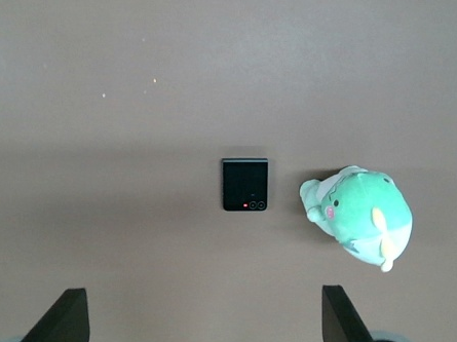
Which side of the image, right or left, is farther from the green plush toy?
Left.
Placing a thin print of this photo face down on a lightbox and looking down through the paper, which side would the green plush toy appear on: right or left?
Left.
